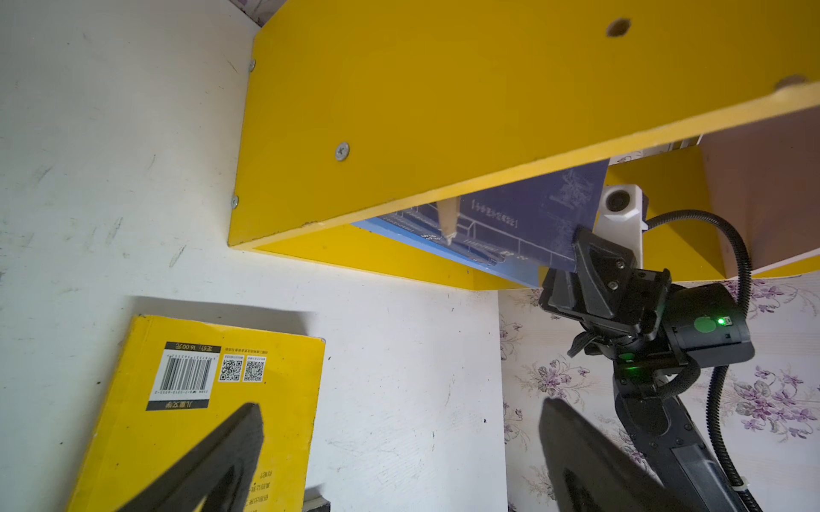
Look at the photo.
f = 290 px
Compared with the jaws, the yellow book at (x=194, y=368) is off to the left.
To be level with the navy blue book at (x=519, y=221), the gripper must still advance 0.123 metres.
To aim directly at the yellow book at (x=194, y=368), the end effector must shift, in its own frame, down.
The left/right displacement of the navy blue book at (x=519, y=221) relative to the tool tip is 0.081 metres right.
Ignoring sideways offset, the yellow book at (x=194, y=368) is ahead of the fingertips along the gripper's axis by 0.087 metres.
